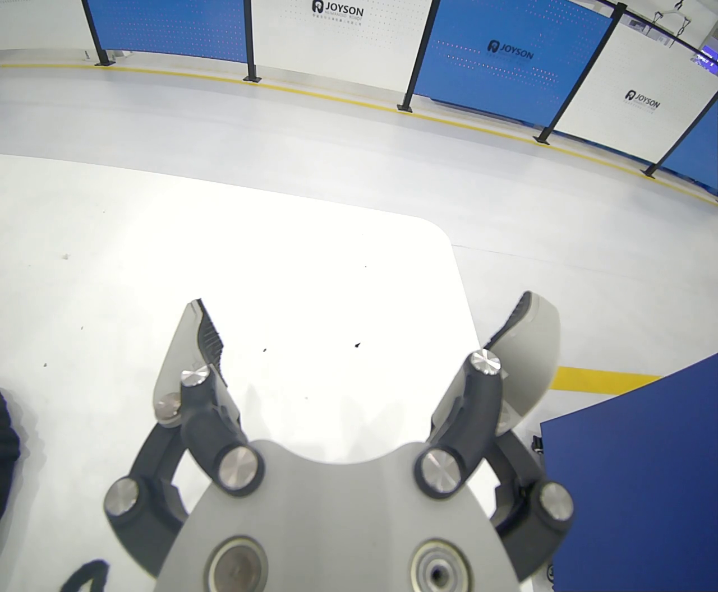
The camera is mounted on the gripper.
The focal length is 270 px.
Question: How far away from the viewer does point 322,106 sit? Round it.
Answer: About 2.24 metres

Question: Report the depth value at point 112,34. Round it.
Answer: About 2.19 metres

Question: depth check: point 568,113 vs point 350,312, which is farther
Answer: Point 568,113

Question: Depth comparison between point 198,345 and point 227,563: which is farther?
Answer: Point 198,345

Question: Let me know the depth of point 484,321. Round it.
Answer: About 1.13 metres

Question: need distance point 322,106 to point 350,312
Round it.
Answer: About 2.49 metres

